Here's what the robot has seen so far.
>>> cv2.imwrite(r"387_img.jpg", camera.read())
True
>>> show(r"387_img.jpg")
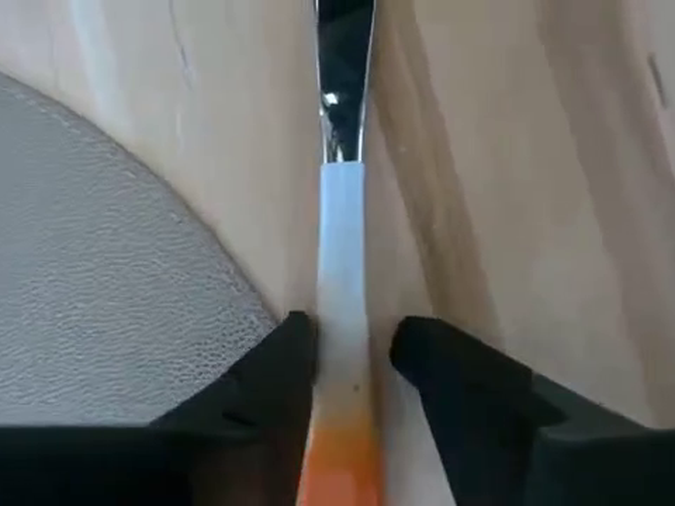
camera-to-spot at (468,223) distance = 0.09 m
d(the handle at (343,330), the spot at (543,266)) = 0.04 m
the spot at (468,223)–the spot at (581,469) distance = 0.05 m
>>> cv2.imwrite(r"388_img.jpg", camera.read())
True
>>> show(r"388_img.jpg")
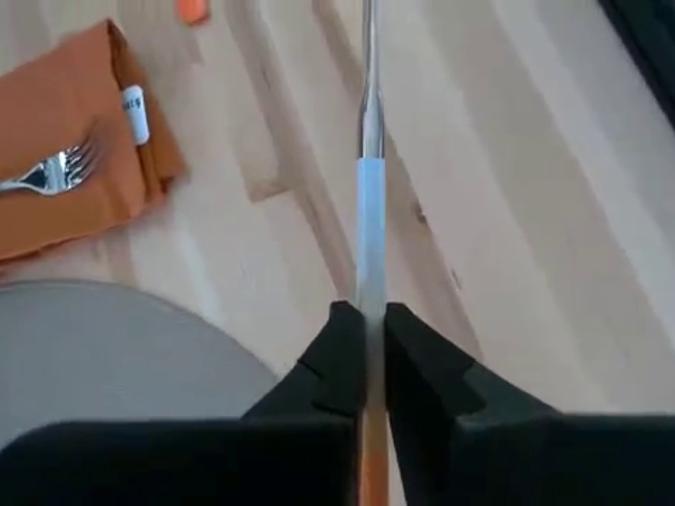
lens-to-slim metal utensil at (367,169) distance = 0.11 m
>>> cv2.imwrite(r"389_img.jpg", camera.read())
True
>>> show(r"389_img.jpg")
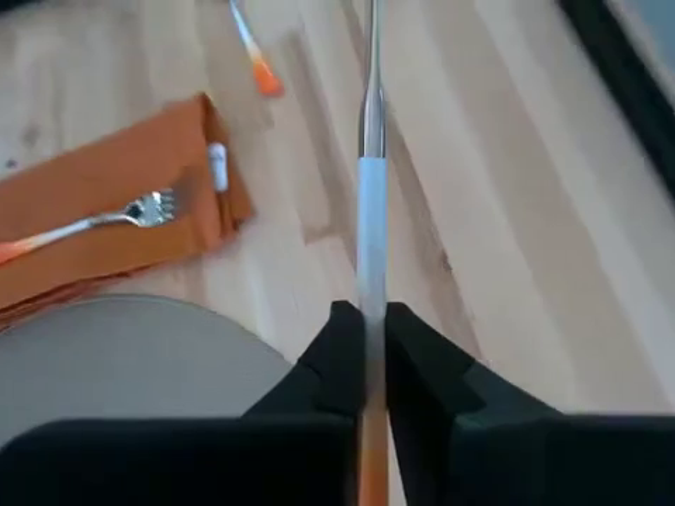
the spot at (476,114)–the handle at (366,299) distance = 0.26 m
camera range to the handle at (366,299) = 0.10 m
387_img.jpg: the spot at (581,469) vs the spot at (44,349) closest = the spot at (581,469)
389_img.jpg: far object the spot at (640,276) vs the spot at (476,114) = the spot at (476,114)
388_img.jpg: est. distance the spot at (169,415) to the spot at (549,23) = 0.32 m
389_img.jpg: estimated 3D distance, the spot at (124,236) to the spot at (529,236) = 0.27 m
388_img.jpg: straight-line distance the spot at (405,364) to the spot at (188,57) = 0.29 m
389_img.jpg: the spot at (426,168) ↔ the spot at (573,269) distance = 0.11 m
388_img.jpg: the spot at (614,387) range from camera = 0.23 m
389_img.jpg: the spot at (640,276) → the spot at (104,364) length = 0.34 m
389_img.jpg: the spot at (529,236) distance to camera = 0.29 m
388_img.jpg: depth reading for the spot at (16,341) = 0.26 m
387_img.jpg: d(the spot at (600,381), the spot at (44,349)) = 0.12 m
